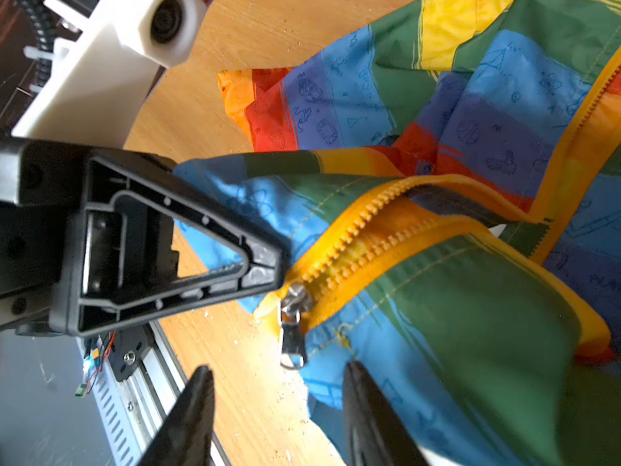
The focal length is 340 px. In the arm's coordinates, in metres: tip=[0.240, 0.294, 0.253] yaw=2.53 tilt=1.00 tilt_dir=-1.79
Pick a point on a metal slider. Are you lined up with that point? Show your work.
Metal slider: at (294, 300)
Spot straight below the gripper: (315, 374)
Offset right in the image: about -0.002 m
Offset up in the image: about 0.023 m
Image right, in the arm's axes = (cos(yaw), sin(yaw)) = (cos(2.53), sin(2.53)) = (-0.819, 0.574)
Image up, in the arm's axes = (-sin(yaw), cos(yaw)) = (-0.574, -0.819)
Move = offset right * image right + offset up * image up = -0.002 * (-0.819, 0.574) + 0.023 * (-0.574, -0.819) = (-0.012, -0.020) m
New position = tip + move = (0.240, 0.294) + (-0.012, -0.020) = (0.228, 0.274) m
Length of the move = sqrt((-0.012)^2 + (-0.020)^2) = 0.023 m
Lined up (within 0.02 m)? 0.023 >= 0.02, so no
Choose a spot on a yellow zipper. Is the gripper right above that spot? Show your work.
Yellow zipper: at (357, 232)
Spot straight below the gripper: (315, 374)
Offset right in the image: about 0.021 m
Offset up in the image: about 0.043 m
Image right, in the arm's axes = (cos(yaw), sin(yaw)) = (cos(2.53), sin(2.53)) = (-0.819, 0.574)
Image up, in the arm's axes = (-sin(yaw), cos(yaw)) = (-0.574, -0.819)
Move = offset right * image right + offset up * image up = 0.021 * (-0.819, 0.574) + 0.043 * (-0.574, -0.819) = (-0.042, -0.023) m
New position = tip + move = (0.240, 0.294) + (-0.042, -0.023) = (0.198, 0.271) m
Length of the move = sqrt((-0.042)^2 + (-0.023)^2) = 0.048 m
Lined up (within 0.02 m)? 0.048 >= 0.02, so no
